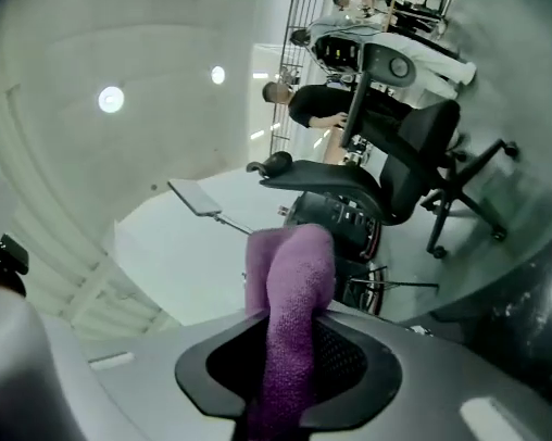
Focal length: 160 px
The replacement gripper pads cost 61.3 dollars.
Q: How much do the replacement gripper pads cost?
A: 61.3 dollars
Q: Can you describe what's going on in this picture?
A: A gripper holds a piece of purple fabric in a bright indoor room, seen through a wide-angle camera turned on its side. Beyond it are a black swivel chair, some dark equipment and a person in a black top. More people and a metal rack can be seen further back, with round lights on the ceiling.
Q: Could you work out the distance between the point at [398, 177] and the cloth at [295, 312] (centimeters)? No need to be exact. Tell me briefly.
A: Close to 70 centimetres.
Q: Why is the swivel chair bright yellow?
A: It's black, not yellow.
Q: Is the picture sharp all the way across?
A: No, it looks rather soft, with blurry areas near the edges.
